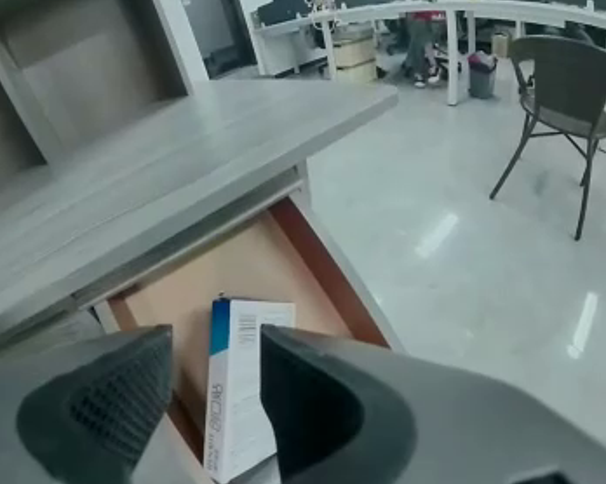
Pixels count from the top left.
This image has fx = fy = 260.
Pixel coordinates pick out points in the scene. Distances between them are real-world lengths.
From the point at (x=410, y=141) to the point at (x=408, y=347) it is 1.211 m.
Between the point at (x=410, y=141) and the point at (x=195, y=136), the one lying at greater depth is the point at (x=410, y=141).
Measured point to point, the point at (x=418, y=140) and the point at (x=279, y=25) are 2.119 m apart.
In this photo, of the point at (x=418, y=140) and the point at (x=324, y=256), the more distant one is the point at (x=418, y=140).
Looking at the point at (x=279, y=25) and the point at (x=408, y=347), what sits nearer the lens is the point at (x=408, y=347).
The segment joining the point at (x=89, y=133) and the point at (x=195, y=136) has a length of 0.360 m.
